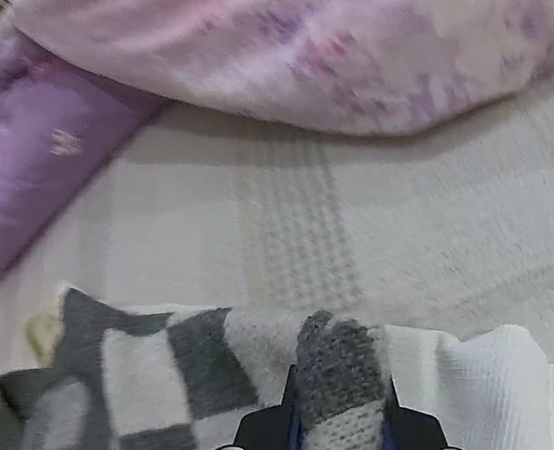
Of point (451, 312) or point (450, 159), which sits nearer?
point (451, 312)

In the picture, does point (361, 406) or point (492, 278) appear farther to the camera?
point (492, 278)

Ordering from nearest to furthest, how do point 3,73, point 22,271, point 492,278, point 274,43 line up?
point 492,278
point 274,43
point 22,271
point 3,73

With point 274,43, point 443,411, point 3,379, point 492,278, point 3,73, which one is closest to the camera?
point 443,411

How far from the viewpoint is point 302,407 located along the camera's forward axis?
97mm

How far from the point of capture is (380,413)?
9.0 cm

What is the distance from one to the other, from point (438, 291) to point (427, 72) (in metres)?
0.117

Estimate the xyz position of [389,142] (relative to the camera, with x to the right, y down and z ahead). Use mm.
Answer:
(63, -48, 231)

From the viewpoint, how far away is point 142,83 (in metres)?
0.302

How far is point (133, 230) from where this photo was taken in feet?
1.110

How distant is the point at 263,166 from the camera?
278mm

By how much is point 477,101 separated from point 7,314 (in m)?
0.568

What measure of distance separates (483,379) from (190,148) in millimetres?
277

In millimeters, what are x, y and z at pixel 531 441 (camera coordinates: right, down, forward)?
(86, 73, 110)

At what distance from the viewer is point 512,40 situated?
18.7 centimetres

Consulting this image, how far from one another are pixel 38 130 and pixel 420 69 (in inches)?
16.09

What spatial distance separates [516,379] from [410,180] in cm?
12.0

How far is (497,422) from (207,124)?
0.971 ft

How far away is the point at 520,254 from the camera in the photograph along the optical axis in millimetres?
163

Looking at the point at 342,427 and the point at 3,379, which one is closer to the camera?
the point at 342,427

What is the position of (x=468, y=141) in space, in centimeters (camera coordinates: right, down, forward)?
(10.0, -4.7, 20.4)

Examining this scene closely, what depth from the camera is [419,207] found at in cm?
20.5

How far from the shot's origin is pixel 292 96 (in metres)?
0.243
